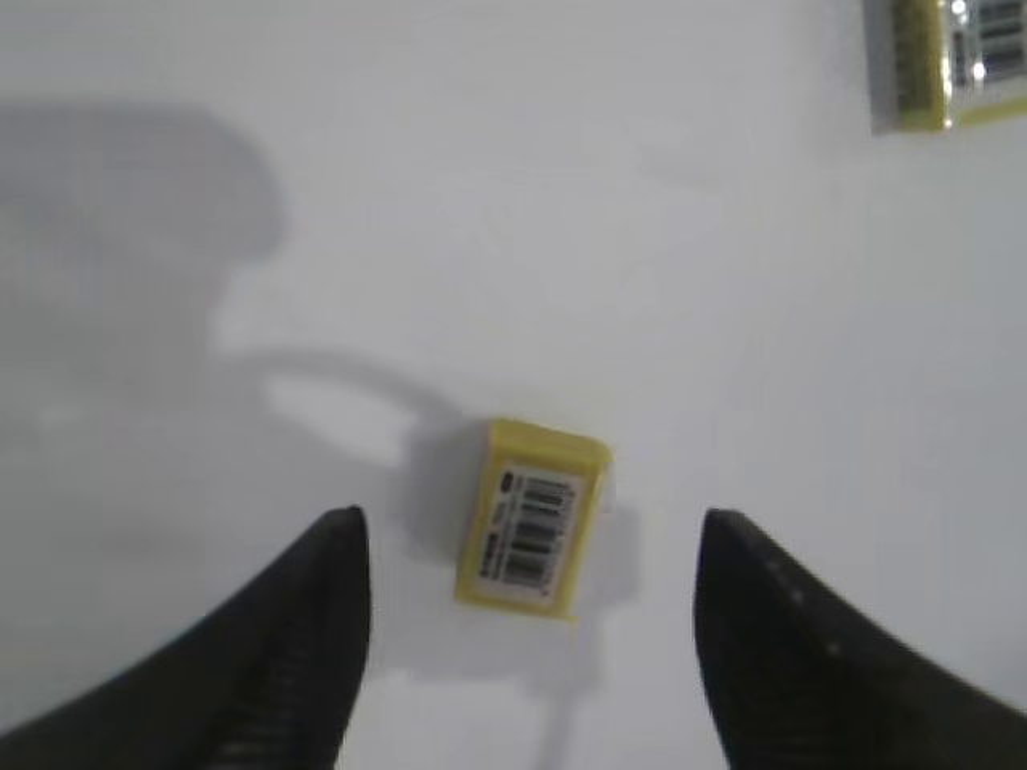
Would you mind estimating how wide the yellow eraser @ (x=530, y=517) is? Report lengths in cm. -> Best guess: 2.2 cm.
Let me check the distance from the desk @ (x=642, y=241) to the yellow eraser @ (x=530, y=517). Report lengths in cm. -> The distance is about 5.3 cm.
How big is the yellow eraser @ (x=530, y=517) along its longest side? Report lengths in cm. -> It's 3.4 cm long.
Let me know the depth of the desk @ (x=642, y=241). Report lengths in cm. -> 14.0 cm, roughly.
